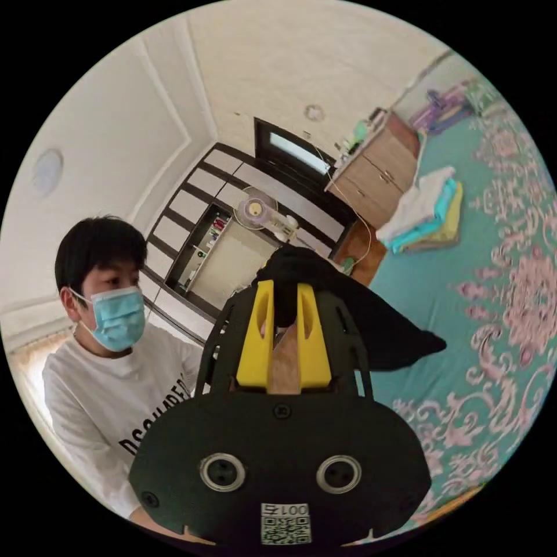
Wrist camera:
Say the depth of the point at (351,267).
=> It's about 2.33 m away.
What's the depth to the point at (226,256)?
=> 3.39 m from the camera.
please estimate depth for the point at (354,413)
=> Roughly 0.04 m from the viewpoint.
